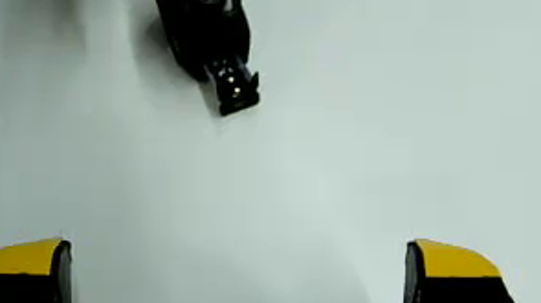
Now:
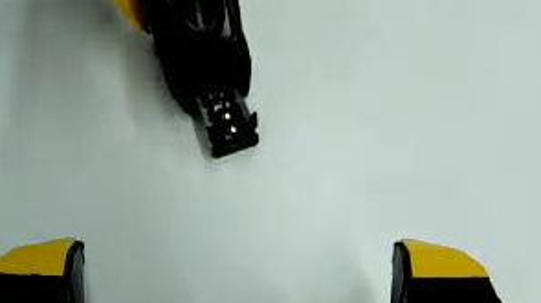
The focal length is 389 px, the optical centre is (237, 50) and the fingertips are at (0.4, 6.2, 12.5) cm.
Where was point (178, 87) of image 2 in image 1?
[185, 56]
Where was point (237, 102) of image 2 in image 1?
[239, 68]
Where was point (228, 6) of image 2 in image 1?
out of view
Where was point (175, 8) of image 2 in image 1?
out of view
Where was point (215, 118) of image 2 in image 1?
[221, 80]
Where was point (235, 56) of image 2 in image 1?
[236, 28]
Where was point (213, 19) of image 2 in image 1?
out of view
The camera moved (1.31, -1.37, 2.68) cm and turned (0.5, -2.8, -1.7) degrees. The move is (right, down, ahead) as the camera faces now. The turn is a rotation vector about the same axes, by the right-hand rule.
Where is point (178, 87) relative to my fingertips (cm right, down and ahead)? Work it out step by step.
Same point in image 1: (185, 56)
Lens distortion: small
With the camera's turn undone = (185, 56) rotated by (-0.5, 2.8, 1.7) degrees = (204, 58)
Parallax in y = 58 - 87 = -29 px
Pixels from centre = 58 - 50 = 8 px
Depth = (focal length × move down - pixels from centre × move ahead) / parallax = (389 × (-1.37) - 8 × 2.68) / (-29) = (-532.93 - 21.44) / (-29) = -554.37 / (-29) = 19.1 cm
Right of the camera = (x - centre x) × depth / focal length = (178 - 237) × 19.1 / 389 = -2.9 cm
Down from the camera = (y - centre y) × depth / focal length = (87 - 50) × 19.1 / 389 = 1.8 cm
From the fingertips = (right, down, depth) - fingertips = (-2.9, 1.8, 19.1) - (0.4, 6.2, 12.5) = (-3.3, -4.4, 6.6) cm
Between the fingers? no
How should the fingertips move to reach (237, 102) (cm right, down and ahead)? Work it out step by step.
Same point in image 1: (239, 68)
Lens distortion: small
With the camera's turn undone = (239, 68) rotated by (-0.5, 2.8, 1.7) degrees = (257, 72)
Parallax in y = 72 - 102 = -30 px
Pixels from centre = 72 - 50 = 22 px
Depth = (focal length × move down - pixels from centre × move ahead) / parallax = (389 × (-1.37) - 22 × 2.68) / (-30) = (-532.93 - 58.96) / (-30) = -591.89 / (-30) = 19.7 cm
Right of the camera = (x - centre x) × depth / focal length = (237 - 237) × 19.7 / 389 = 0.0 cm
Down from the camera = (y - centre y) × depth / focal length = (102 - 50) × 19.7 / 389 = 2.6 cm
From the fingertips = (right, down, depth) - fingertips = (0.0, 2.6, 19.7) - (0.4, 6.2, 12.5) = (-0.4, -3.6, 7.2) cm
Between the fingers? no
